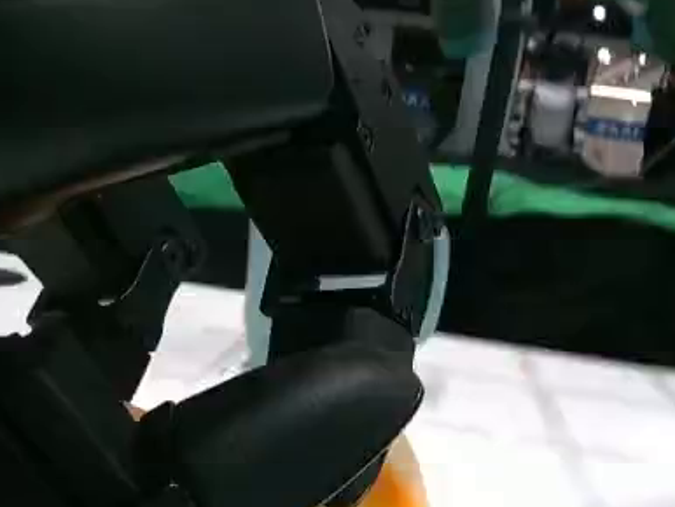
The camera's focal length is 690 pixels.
How much distance separates the camera from the point at [487, 201]?
0.713m
Let me know whether the point at [628, 448] is farther from the camera than 0.7m. Write 1 for yes and 0 for no.
0
What's the camera's distance to the point at [667, 341]?
0.720m
Need the camera-distance difference: the point at [658, 193] minus the point at [619, 380].
0.515m
Depth of the point at [670, 492] from the viewer?
0.285m
